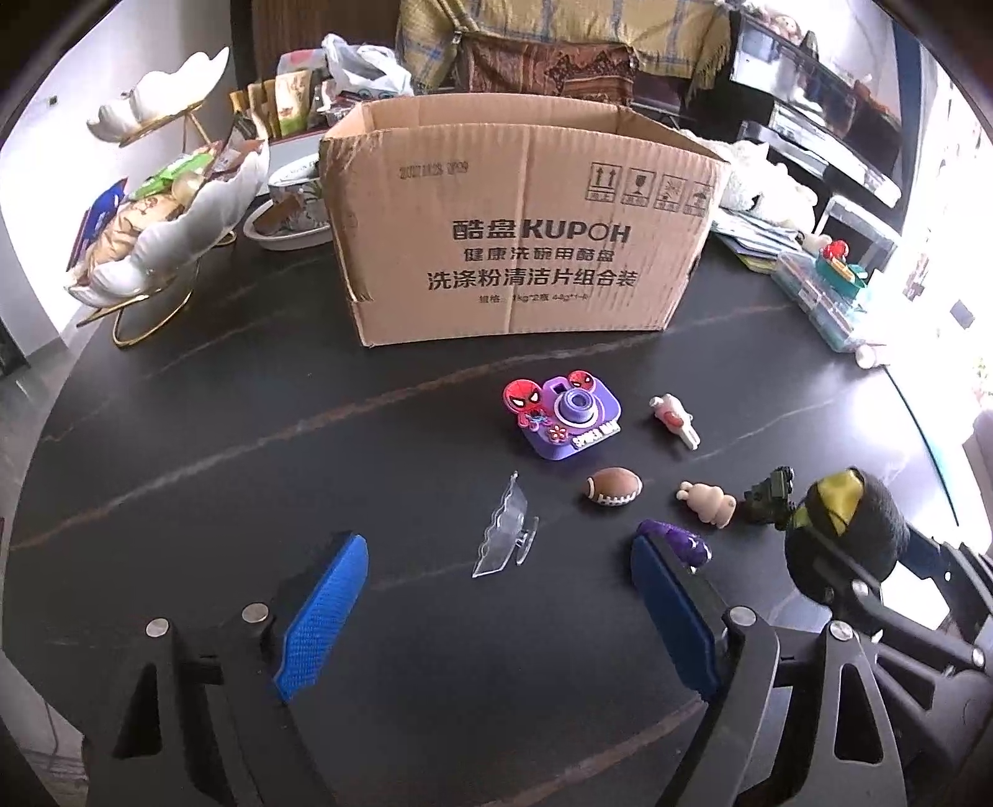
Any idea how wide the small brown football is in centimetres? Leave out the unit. 2.0
